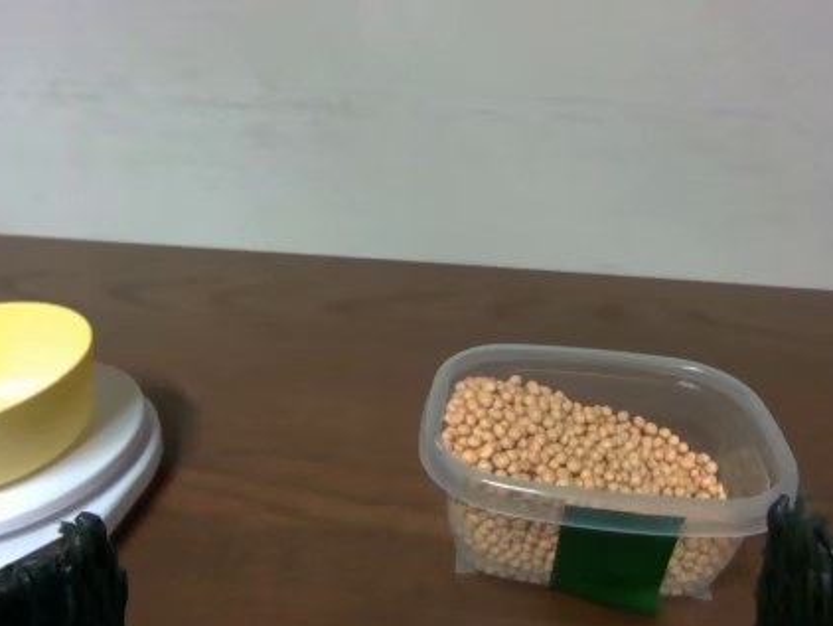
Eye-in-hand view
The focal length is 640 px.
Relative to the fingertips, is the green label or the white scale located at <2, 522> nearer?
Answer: The green label
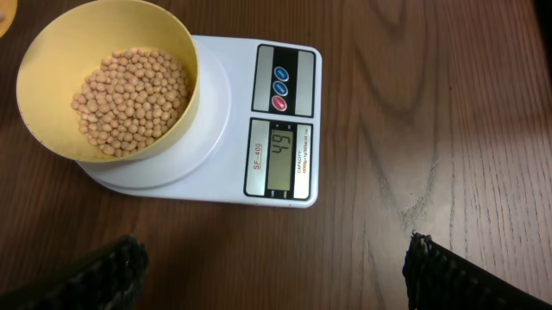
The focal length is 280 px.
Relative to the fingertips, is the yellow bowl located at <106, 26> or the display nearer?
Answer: The display
